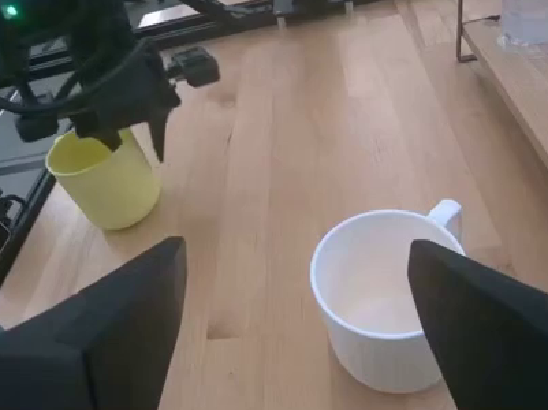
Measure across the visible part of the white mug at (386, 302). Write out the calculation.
Real size ≈ 11.5 cm
Edge pixels: (386, 209), (386, 391)
Size in pixels = 391 - 209 = 182 px
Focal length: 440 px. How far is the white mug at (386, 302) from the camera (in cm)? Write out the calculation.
Distance = focal length · real size / size in pixels = 440 · 11.5 / 182 = 27.8 cm
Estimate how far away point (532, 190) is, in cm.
36.6
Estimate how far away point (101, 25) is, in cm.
34.0
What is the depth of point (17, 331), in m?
0.062
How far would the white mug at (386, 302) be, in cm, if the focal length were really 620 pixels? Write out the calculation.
Distance = focal length · real size / size in pixels = 620 · 11.5 / 182 = 39.2 cm
